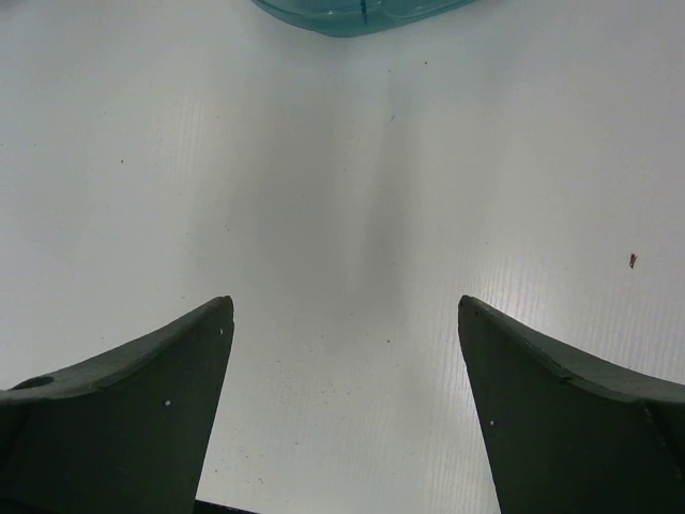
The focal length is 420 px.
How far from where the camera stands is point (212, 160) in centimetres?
33.7

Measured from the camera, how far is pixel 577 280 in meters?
0.297

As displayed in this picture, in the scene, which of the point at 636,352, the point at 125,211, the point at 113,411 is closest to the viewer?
the point at 113,411

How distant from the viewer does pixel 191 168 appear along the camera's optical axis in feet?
1.112

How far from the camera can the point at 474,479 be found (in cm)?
30.3

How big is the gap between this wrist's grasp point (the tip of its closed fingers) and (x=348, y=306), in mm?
171

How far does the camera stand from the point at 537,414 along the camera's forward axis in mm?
87

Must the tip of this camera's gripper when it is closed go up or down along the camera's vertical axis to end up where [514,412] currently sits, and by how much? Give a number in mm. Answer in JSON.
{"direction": "down", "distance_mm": 21}

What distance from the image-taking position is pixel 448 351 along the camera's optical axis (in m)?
0.308

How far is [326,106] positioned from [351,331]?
17.5 cm

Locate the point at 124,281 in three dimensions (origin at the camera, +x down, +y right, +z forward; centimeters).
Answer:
(2.0, -17.9, 34.3)

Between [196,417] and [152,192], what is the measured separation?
272 mm

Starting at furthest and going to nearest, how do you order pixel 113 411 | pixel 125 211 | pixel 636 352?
pixel 125 211 > pixel 636 352 > pixel 113 411

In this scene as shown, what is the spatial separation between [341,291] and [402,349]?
0.063 meters

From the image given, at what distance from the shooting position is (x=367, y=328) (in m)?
0.317

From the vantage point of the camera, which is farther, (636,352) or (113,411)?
(636,352)

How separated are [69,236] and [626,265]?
438mm

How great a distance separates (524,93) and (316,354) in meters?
0.251

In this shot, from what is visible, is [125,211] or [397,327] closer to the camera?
[397,327]

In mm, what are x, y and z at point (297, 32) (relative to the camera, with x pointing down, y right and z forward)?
(-178, -35, 331)

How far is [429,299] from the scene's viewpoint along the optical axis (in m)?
0.311

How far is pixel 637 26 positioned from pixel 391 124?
18.9 cm

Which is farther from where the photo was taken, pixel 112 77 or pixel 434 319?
pixel 112 77

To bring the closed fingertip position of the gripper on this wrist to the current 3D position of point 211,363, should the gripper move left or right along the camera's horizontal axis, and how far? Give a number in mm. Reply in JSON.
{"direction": "left", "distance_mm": 39}

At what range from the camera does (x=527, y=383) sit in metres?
0.092

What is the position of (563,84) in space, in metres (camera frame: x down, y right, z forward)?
(-0.126, 0.163, 0.303)

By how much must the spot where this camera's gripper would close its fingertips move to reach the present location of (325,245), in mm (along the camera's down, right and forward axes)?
(-25, -11, 173)
